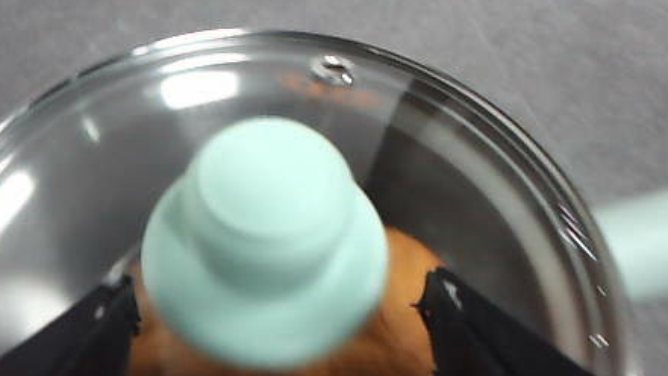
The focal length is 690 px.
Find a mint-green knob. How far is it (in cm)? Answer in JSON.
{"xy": [264, 244], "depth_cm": 11.7}
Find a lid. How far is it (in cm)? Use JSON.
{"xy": [46, 206], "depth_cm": 18.3}
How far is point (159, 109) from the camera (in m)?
0.20
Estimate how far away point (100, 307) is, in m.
0.11
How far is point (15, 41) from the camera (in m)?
0.39
